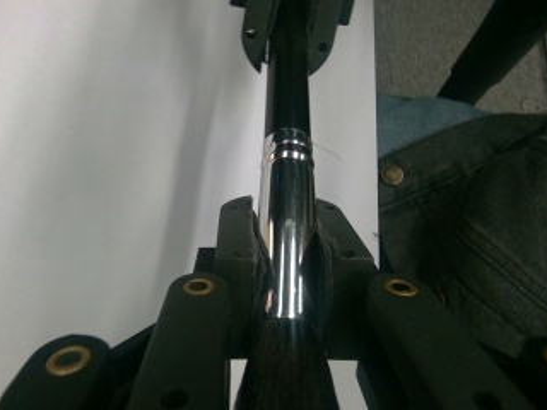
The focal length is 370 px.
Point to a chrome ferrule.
[286, 248]

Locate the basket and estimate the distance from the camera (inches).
I can't spot any basket.

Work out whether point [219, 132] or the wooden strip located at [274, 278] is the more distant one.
I don't see a wooden strip.

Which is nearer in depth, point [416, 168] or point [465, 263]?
Point [465, 263] is in front.

